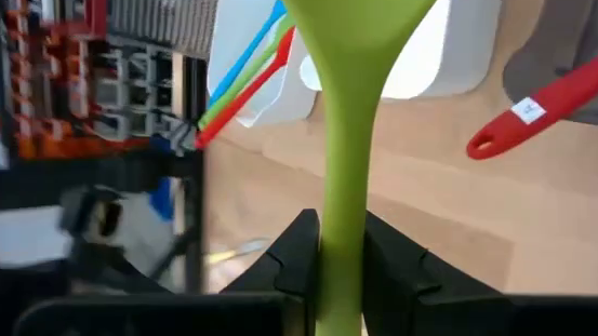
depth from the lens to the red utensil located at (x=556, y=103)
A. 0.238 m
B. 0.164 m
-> B.
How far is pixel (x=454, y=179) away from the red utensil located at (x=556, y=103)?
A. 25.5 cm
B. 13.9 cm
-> B.
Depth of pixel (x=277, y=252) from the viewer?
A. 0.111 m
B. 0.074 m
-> B.
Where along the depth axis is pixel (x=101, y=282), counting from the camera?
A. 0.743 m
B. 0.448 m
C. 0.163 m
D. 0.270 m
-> D.
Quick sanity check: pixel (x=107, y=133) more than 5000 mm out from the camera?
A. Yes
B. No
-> B.
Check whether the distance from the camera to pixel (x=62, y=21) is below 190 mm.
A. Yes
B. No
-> B.
